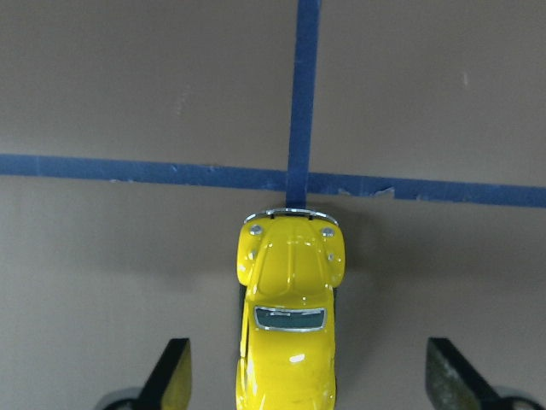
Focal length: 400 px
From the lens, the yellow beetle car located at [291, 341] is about 15.9cm away.
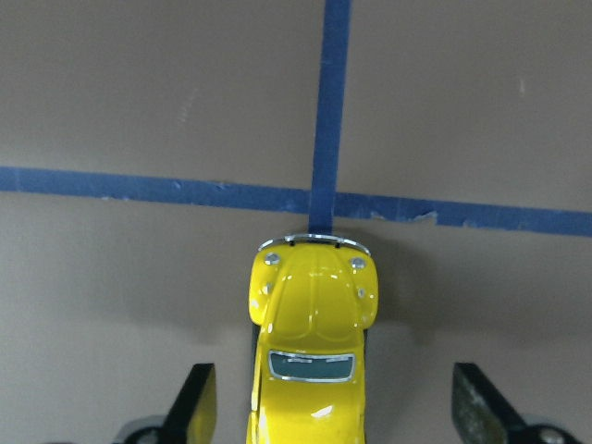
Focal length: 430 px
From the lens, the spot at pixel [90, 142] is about 16.8cm away.
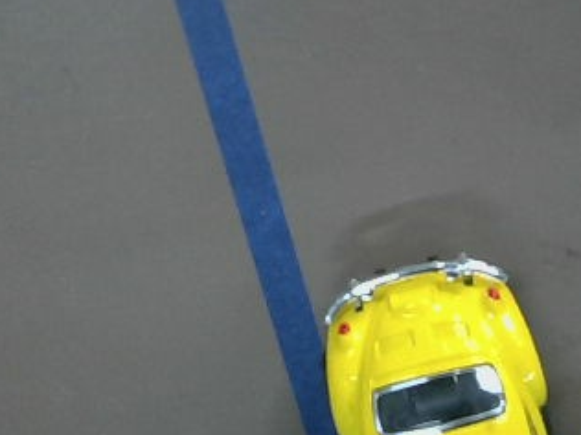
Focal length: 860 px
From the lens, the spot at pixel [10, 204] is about 20.4cm away.
